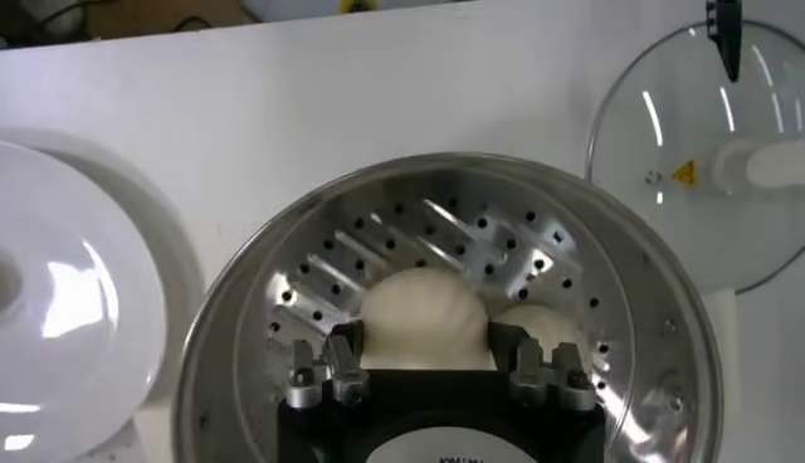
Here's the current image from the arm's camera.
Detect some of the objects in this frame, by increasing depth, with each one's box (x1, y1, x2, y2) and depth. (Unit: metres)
metal steamer pot: [174, 153, 723, 463], 0.281 m
white plate: [0, 142, 166, 463], 0.404 m
glass pot lid: [587, 23, 805, 292], 0.436 m

